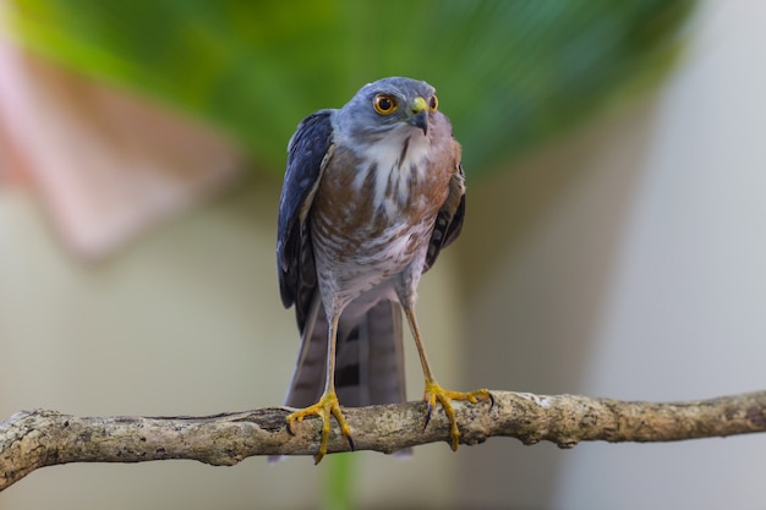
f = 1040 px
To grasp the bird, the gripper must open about 10.4 cm.
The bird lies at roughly 66.4 cm from the camera.
